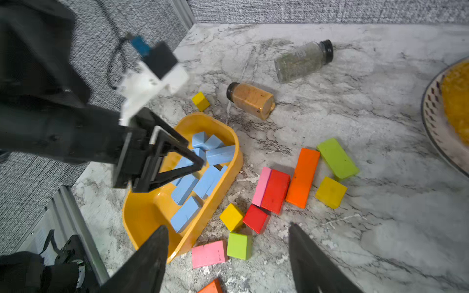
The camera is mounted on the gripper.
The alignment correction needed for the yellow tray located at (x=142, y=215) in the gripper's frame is 18 cm left and 19 cm down.
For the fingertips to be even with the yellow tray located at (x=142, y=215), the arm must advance 18 cm.
